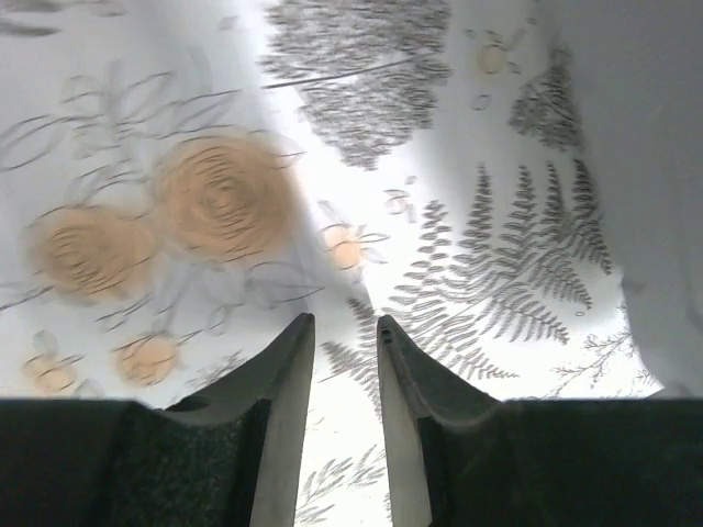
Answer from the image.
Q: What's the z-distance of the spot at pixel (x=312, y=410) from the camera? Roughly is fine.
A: 0.16 m.
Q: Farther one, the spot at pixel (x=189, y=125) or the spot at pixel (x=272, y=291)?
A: The spot at pixel (x=272, y=291).
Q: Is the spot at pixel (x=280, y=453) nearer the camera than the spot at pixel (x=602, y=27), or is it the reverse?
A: The spot at pixel (x=280, y=453).
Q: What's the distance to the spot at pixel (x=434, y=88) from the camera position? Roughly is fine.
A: 0.14 m.
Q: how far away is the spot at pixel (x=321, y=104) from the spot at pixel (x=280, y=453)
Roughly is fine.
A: 0.10 m.
